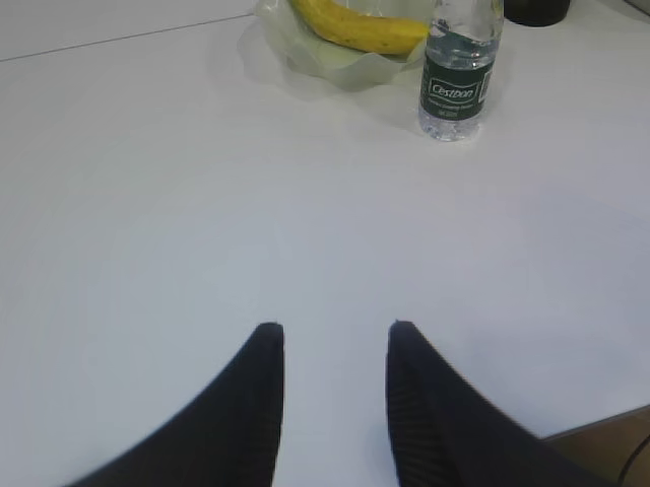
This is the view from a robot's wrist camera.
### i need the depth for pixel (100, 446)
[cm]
I'd say 33 centimeters.

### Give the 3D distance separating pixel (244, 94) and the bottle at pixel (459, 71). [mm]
My estimate is 239 millimeters.

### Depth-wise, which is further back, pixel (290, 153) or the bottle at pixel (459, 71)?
I'd go with pixel (290, 153).

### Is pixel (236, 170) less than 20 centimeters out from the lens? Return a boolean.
False

